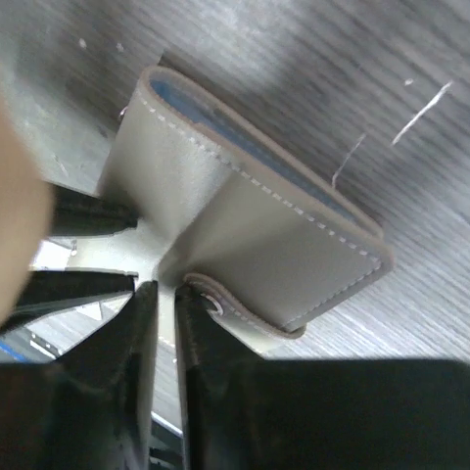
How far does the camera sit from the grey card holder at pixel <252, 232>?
From where the picture was taken, the grey card holder at pixel <252, 232> is about 112 mm away.
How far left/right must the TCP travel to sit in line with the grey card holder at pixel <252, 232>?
The lateral shift required before the jaws line up with the grey card holder at pixel <252, 232> is 24 mm to the right.
